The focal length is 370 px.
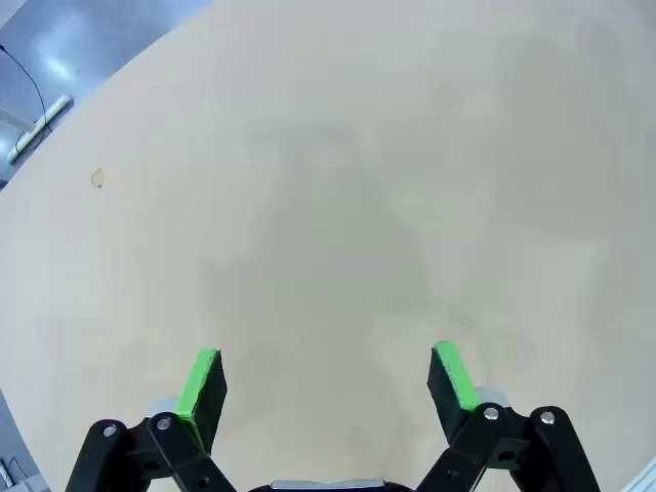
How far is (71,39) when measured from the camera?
1472 mm

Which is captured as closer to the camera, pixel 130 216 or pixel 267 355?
pixel 267 355

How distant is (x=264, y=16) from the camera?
289 millimetres

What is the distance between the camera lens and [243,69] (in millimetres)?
284

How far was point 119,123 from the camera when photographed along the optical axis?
295 mm

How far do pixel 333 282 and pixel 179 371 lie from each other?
0.137m

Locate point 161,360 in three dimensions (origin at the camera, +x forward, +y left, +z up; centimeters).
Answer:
(26.4, 12.9, -8.4)

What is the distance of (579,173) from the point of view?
0.241m

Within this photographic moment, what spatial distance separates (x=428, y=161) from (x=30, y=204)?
389 millimetres

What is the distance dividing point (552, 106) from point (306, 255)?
0.769ft

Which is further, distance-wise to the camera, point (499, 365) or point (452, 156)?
point (452, 156)

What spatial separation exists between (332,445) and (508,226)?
0.201 meters

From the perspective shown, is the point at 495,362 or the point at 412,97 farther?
the point at 412,97

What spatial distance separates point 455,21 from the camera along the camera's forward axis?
0.267 meters

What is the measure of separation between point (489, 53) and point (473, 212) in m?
0.143

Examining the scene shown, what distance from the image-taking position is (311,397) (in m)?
0.248

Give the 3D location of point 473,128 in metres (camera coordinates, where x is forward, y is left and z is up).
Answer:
(0.255, -0.110, 0.094)

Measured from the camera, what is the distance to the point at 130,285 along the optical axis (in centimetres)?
27.4

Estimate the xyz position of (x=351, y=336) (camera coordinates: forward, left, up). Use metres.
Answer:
(0.249, -0.017, -0.057)

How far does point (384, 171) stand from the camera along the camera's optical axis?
0.259m

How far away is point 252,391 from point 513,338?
0.190 m
